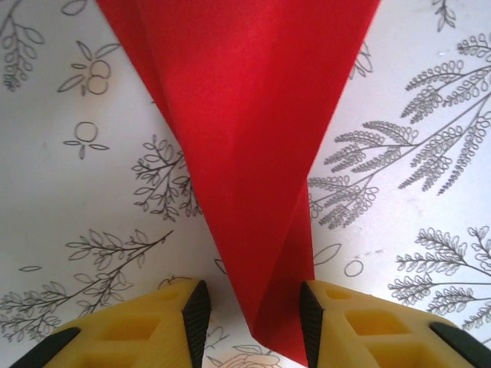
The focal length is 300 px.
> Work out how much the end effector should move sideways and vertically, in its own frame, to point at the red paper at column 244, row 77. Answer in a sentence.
To line the gripper up with the red paper at column 244, row 77 in its own frame, it should move 0.1 inches left and 2.5 inches up.
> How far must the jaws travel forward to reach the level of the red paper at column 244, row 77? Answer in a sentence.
Ignoring sideways offset, the red paper at column 244, row 77 is ahead of the fingertips along the gripper's pointing direction by 0.6 inches.
